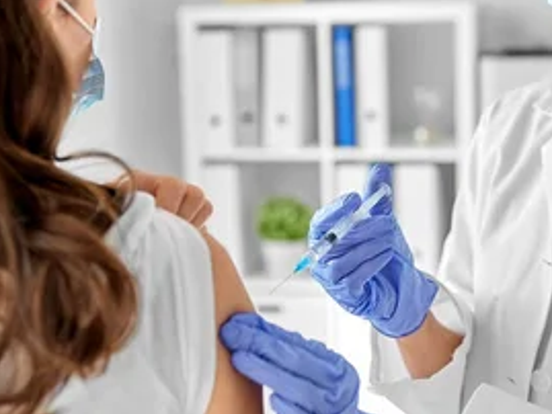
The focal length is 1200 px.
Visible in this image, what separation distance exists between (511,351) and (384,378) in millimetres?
200

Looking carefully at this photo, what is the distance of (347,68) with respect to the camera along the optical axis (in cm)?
305

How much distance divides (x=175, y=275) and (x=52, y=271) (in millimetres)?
102

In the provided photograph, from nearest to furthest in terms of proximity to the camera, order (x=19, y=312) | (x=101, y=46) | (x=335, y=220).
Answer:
1. (x=19, y=312)
2. (x=335, y=220)
3. (x=101, y=46)

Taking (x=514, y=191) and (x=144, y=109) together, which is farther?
(x=144, y=109)

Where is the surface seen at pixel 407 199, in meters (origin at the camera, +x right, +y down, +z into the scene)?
(0.33, -0.02, 3.03)

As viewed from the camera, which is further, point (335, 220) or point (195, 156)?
point (195, 156)

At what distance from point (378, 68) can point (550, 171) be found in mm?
1662

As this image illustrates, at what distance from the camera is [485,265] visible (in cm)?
144

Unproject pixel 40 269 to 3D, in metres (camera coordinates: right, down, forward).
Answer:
(-0.16, 0.04, 0.83)

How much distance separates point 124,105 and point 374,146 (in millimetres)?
645

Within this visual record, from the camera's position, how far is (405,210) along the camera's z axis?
3039 mm

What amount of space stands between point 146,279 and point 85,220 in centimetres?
6

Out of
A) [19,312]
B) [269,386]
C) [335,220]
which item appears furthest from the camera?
[335,220]

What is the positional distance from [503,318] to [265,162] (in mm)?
2111

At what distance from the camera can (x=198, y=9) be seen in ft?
10.2

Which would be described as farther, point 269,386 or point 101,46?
point 101,46

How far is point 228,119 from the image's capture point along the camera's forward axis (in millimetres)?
3140

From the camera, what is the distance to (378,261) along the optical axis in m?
1.32

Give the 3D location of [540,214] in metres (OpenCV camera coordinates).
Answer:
(0.31, 0.01, 1.38)

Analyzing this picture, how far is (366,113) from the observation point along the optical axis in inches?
120

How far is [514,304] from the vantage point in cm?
136

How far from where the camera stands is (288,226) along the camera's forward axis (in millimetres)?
3154
